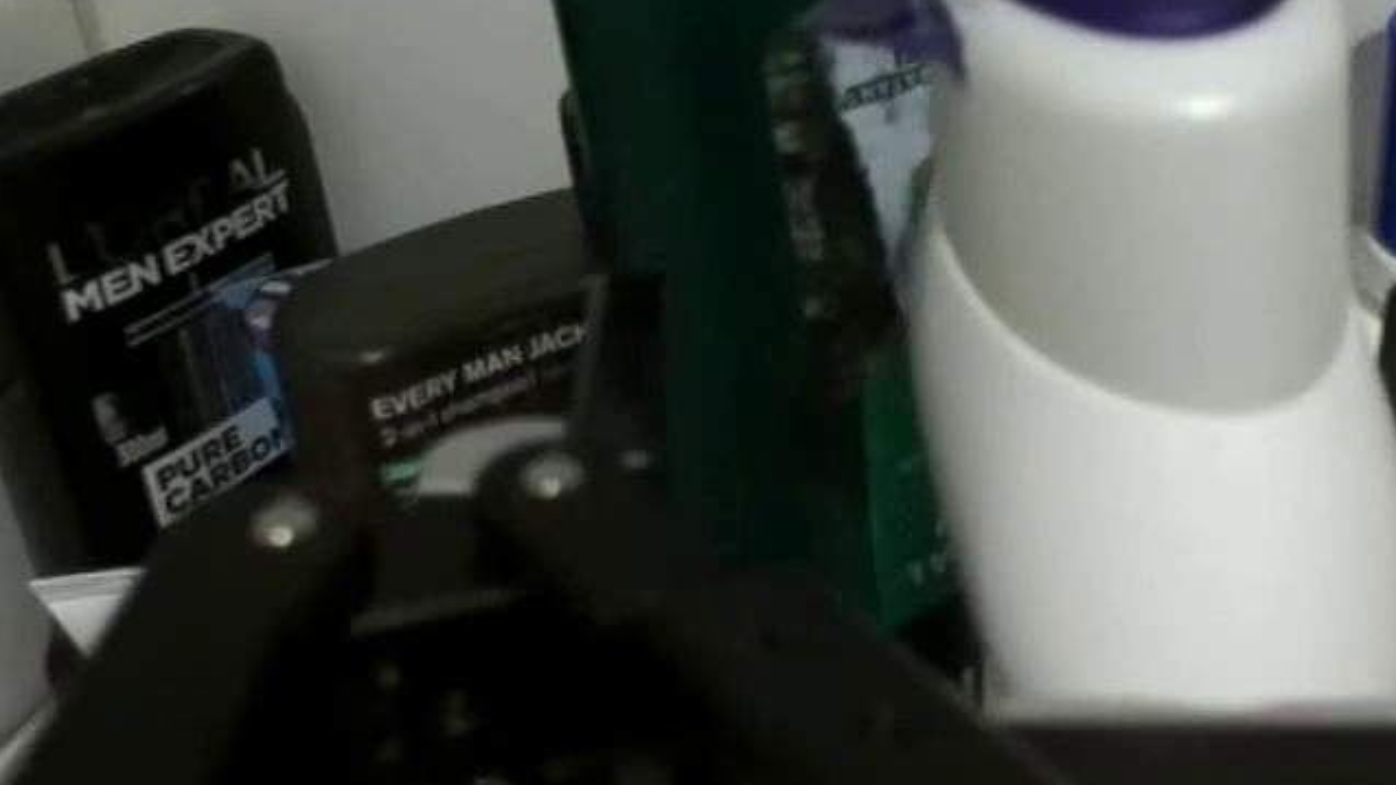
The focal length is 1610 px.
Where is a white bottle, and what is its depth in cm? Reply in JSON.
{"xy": [1180, 516], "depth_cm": 11.7}
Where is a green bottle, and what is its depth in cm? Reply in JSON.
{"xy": [706, 152], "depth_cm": 19.6}
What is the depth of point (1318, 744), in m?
0.095
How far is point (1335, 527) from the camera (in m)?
0.117
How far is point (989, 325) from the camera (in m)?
0.128
